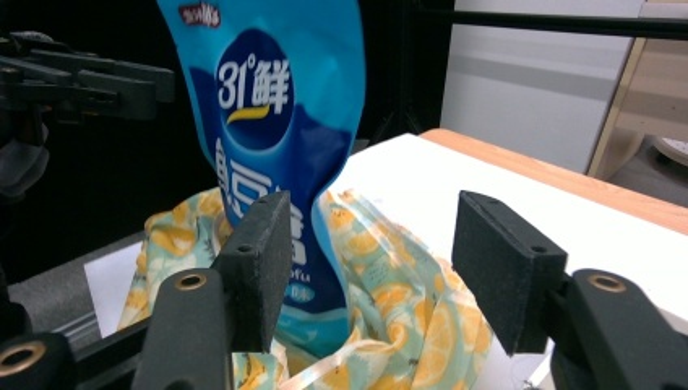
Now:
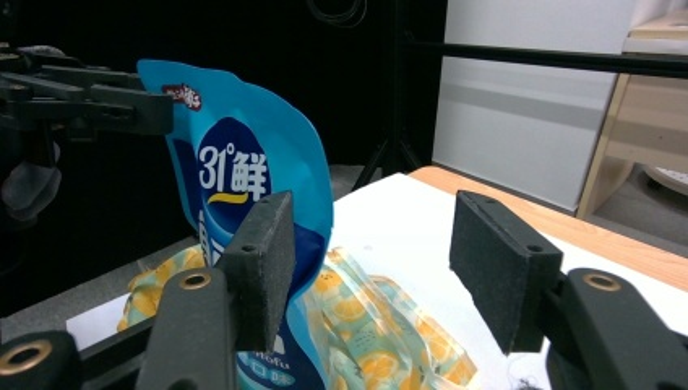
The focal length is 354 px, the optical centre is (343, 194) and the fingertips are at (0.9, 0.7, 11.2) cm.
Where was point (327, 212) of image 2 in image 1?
[355, 105]
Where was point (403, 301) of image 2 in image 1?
[415, 241]
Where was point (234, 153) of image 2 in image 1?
[255, 65]
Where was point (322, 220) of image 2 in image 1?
[348, 115]
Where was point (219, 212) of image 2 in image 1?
[240, 130]
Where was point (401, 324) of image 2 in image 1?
[415, 254]
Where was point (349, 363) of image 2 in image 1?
[364, 295]
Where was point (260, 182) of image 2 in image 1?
[282, 91]
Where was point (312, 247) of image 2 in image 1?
[335, 148]
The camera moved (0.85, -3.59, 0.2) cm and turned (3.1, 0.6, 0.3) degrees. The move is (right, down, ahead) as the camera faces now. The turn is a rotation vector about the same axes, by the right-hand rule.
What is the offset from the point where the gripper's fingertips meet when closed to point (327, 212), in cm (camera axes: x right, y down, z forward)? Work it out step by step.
In image 1: (355, 105)
Lens distortion: small
Without the rotation = (355, 105) rotated by (-3.1, -0.6, -0.3) degrees = (351, 125)
Parallax in y = 125 − 212 = -87 px
Pixels from centre = 125 − 194 = -69 px
Depth = (focal length × move down − pixels from centre × move ahead) ÷ parallax = (354 × (-3.59) − (-69) × 0.2) ÷ (-87) = (-1270.86 − (-13.8)) ÷ (-87) = -1257.06 ÷ (-87) = 14.4 cm
Right of the camera = (x − centre x) × depth ÷ focal length = (327 − 343) × 14.4 ÷ 354 = -0.7 cm
Down from the camera = (y − centre y) × depth ÷ focal length = (212 − 194) × 14.4 ÷ 354 = 0.7 cm
Offset = (right, down, depth) − fingertips = (-0.7, 0.7, 14.4) − (0.9, 0.7, 11.2) = (-1.6, 0.0, 3.2) cm
Between the fingers? no
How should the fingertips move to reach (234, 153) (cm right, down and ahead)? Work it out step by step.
In image 1: (255, 65)
Lens distortion: small
Without the rotation = (255, 65) rotated by (-3.1, -0.6, -0.3) degrees = (252, 86)
Parallax in y = 86 − 153 = -67 px
Pixels from centre = 86 − 194 = -108 px
Depth = (focal length × move down − pixels from centre × move ahead) ÷ parallax = (354 × (-3.59) − (-108) × 0.2) ÷ (-67) = (-1270.86 − (-21.6)) ÷ (-67) = -1249.26 ÷ (-67) = 18.6 cm
Right of the camera = (x − centre x) × depth ÷ focal length = (234 − 343) × 18.6 ÷ 354 = -5.7 cm
Down from the camera = (y − centre y) × depth ÷ focal length = (153 − 194) × 18.6 ÷ 354 = -2.2 cm
Offset = (right, down, depth) − fingertips = (-5.7, -2.2, 18.6) − (0.9, 0.7, 11.2) = (-6.6, -2.9, 7.4) cm
Between the fingers? no
